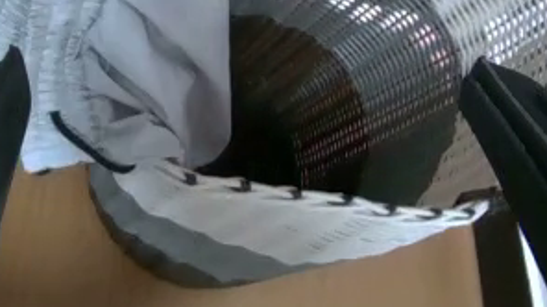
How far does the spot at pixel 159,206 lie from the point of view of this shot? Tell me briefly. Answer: It's about 401 millimetres away.
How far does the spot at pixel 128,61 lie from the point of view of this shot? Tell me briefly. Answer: It's about 311 millimetres away.
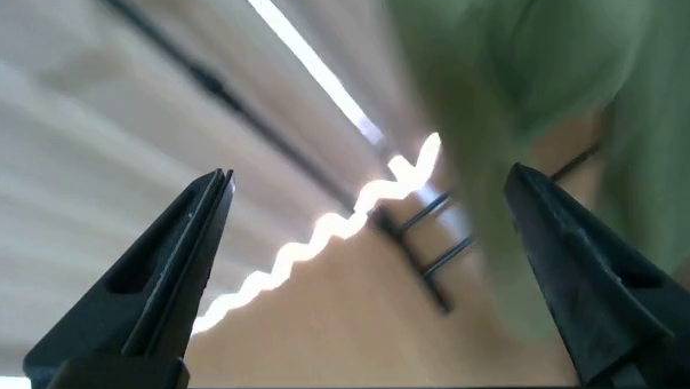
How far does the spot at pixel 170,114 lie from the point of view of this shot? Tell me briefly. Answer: It's about 796 millimetres away.
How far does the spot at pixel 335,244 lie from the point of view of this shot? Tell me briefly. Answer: It's about 1299 millimetres away.
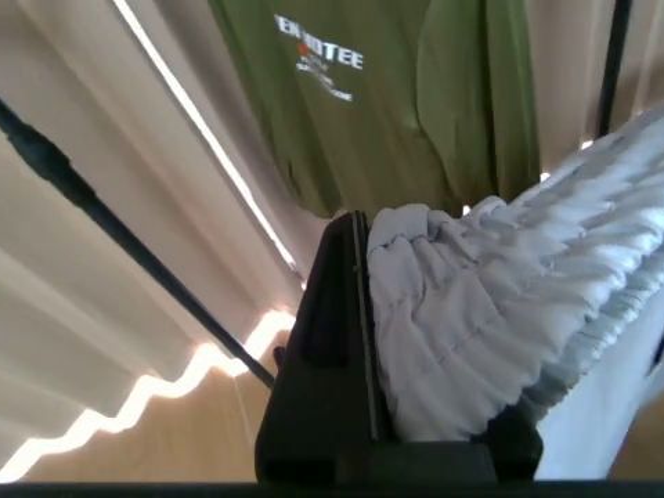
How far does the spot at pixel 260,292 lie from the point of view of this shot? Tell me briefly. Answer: It's about 1078 millimetres away.
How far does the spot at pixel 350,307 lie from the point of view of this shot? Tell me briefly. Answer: It's about 89 millimetres away.
